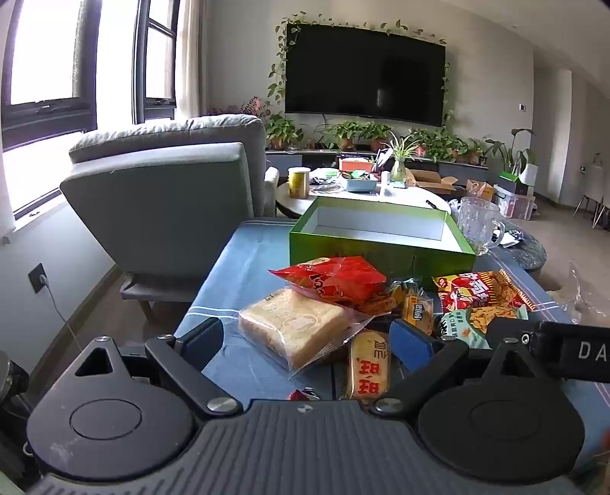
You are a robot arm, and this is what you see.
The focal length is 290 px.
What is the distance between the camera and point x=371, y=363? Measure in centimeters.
around 26.7 centimeters
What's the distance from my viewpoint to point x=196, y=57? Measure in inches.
around 72.9 inches
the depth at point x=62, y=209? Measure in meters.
around 0.874 meters
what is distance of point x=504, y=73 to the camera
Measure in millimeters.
around 2139 millimeters
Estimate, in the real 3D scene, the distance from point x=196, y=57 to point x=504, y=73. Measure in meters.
around 3.242 meters
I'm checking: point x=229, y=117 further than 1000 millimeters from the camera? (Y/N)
N
